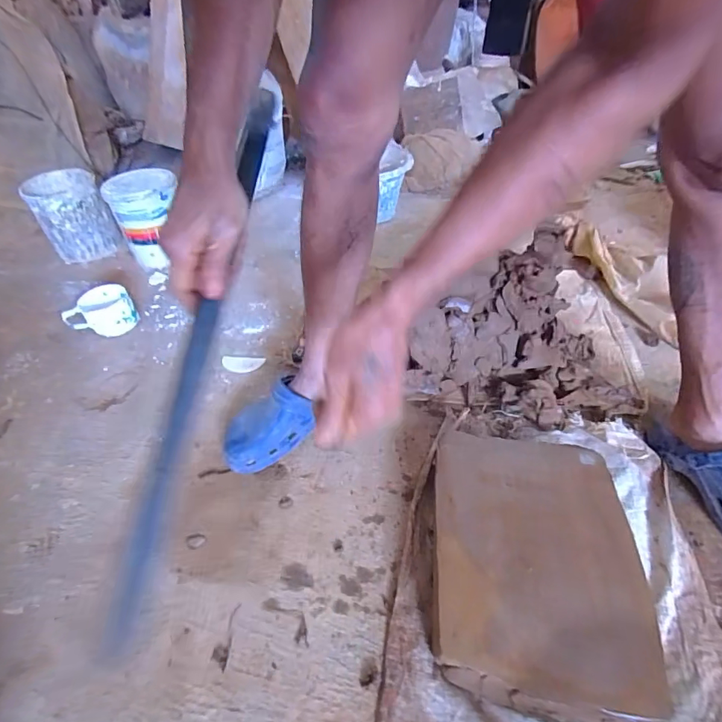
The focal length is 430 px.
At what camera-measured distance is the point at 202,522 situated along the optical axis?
0.630 metres

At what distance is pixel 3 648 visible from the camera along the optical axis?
20.70 inches

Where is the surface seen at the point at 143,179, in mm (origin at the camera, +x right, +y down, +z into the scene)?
(-518, -428, 1075)

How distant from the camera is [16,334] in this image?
0.976 metres

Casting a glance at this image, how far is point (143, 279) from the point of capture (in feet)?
3.715

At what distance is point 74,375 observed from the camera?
2.864 ft

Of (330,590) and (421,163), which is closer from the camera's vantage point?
(330,590)

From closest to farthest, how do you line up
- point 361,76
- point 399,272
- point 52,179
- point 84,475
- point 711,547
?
point 399,272 → point 361,76 → point 711,547 → point 84,475 → point 52,179

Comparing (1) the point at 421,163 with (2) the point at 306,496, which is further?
(1) the point at 421,163

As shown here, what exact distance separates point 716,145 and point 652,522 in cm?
47.7

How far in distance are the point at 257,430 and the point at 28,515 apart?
36.2 cm

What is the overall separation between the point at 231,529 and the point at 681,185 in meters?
0.730

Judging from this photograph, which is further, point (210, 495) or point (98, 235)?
point (98, 235)

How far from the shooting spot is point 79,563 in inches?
23.79

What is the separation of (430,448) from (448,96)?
1363 millimetres

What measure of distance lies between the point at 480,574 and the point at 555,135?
1.530ft

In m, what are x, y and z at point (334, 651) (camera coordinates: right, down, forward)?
(-0.032, 0.363, 0.513)

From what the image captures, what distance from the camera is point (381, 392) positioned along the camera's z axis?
0.347 m

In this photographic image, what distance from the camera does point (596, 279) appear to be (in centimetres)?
102.1

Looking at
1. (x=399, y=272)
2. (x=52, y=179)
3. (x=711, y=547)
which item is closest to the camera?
(x=399, y=272)

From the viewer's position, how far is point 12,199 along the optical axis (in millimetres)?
1288

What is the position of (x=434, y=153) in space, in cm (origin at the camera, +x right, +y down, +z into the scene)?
(23.0, -64.0, 138.6)

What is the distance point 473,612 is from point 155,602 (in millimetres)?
405
